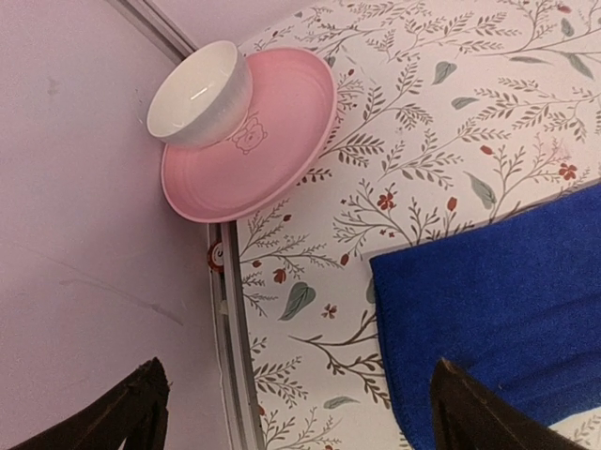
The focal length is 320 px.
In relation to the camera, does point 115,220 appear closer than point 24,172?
No

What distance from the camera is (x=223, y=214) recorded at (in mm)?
261

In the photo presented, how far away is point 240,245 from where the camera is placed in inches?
10.64

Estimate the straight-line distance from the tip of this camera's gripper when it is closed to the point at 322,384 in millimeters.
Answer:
121

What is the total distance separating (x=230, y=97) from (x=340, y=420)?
0.866 feet

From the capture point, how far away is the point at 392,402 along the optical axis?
0.567ft

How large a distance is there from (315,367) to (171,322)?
0.454 feet

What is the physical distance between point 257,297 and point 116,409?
0.601 feet

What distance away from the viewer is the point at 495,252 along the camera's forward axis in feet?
0.572

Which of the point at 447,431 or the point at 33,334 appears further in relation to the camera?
the point at 33,334

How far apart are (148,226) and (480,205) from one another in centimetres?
27.7

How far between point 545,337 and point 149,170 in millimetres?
359

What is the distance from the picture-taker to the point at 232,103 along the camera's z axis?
10.35 inches

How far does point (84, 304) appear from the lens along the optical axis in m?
0.192

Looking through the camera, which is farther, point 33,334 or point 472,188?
point 472,188

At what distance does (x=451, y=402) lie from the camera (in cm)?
7.7

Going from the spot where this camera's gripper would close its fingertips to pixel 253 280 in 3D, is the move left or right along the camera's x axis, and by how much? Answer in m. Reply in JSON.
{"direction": "left", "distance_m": 0.036}

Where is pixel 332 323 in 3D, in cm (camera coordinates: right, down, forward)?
(2.4, 7.1, 21.1)

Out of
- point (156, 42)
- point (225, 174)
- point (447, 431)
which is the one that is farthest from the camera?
point (156, 42)

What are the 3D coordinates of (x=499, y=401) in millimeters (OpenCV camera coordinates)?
(51, 46, 62)

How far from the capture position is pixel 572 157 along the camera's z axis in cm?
16.7

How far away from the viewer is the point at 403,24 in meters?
0.277

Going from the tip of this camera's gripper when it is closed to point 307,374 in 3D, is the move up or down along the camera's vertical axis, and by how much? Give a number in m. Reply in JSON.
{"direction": "down", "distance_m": 0.055}

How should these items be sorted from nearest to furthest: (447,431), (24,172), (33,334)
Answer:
1. (447,431)
2. (33,334)
3. (24,172)

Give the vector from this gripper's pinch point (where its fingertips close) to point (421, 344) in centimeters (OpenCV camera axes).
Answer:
(7.5, 2.4, 8.4)

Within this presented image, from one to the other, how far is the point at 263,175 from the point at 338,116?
3.34 inches

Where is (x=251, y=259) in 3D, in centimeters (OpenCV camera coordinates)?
(-3.8, 3.1, 26.0)
